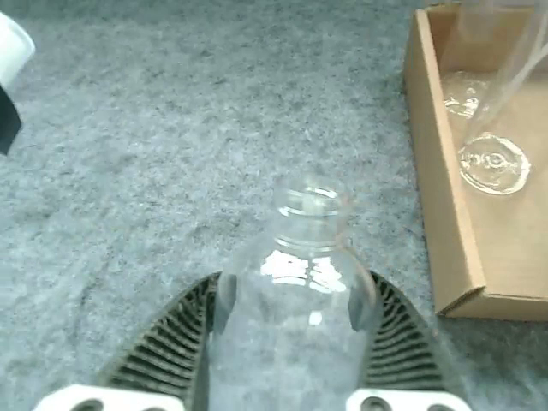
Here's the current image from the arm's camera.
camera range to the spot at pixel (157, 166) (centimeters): 21.5
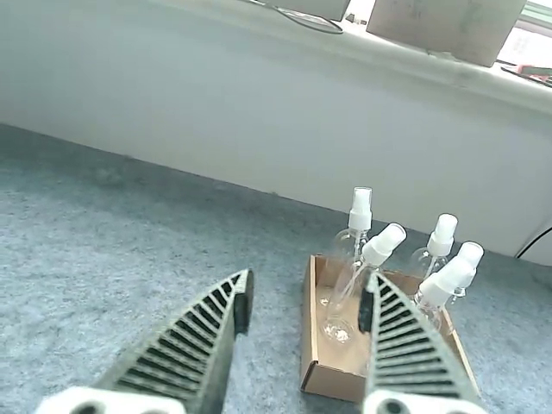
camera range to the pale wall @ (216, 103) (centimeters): 58.2
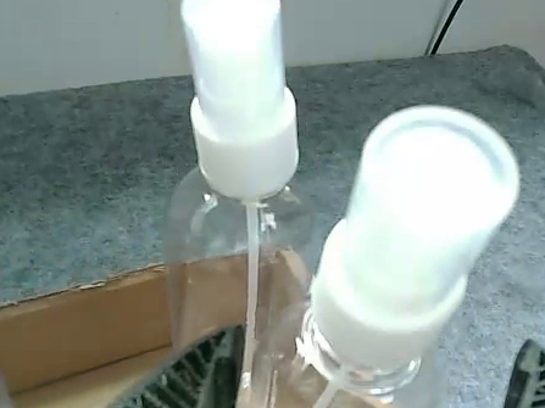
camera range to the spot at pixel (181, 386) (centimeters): 10.2
